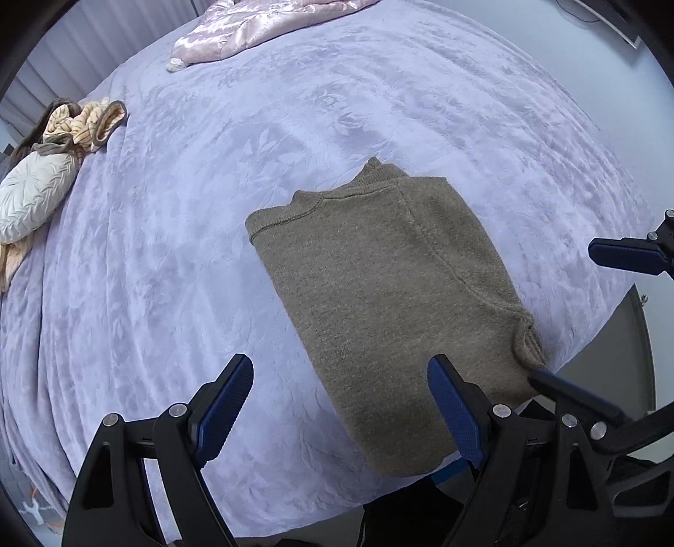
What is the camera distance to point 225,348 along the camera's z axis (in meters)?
0.250

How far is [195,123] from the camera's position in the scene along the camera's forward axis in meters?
0.334

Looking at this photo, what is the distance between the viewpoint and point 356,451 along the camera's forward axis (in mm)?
222

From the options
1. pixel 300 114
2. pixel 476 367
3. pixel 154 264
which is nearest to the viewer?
pixel 476 367

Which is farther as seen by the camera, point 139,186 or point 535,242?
point 139,186

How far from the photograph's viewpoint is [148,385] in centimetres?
24.1

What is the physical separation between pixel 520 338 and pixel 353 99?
41.9 cm

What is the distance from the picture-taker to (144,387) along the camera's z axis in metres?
0.240

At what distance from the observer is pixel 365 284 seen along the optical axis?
25.4cm

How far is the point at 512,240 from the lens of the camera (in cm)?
26.6

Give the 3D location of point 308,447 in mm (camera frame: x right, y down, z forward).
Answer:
(-31, 163, 225)

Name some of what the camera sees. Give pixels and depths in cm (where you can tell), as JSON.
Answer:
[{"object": "tan striped garment", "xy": [84, 121]}, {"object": "olive-brown knit sweater", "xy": [379, 303], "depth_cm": 25.0}, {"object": "lavender bedspread", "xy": [169, 253], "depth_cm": 28.0}, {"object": "white quilted cushion", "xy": [33, 197]}]

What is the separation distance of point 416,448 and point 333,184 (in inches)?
12.28

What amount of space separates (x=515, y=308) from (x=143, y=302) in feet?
1.461

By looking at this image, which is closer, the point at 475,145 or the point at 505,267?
the point at 505,267

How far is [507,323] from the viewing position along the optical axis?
0.233 metres

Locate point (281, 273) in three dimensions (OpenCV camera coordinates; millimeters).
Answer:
(-59, -13, 261)

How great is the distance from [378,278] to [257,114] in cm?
33.2
